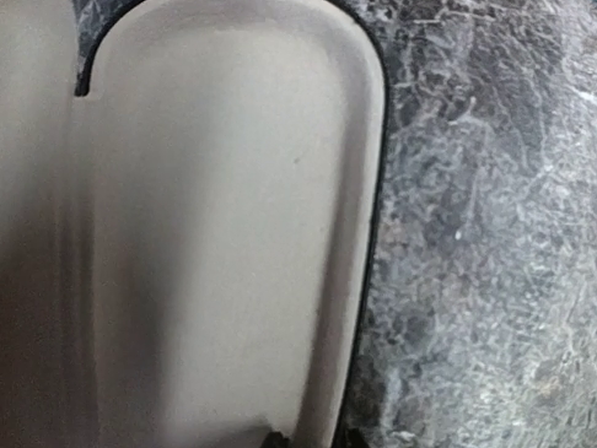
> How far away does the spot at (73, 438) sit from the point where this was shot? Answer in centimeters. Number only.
9.3
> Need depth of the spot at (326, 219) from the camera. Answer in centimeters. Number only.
8.6
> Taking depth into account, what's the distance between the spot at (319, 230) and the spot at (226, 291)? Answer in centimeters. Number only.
2.4
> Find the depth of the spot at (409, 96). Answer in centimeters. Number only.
9.0
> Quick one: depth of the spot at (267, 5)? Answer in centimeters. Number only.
8.5
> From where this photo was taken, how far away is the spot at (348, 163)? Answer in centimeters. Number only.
8.5
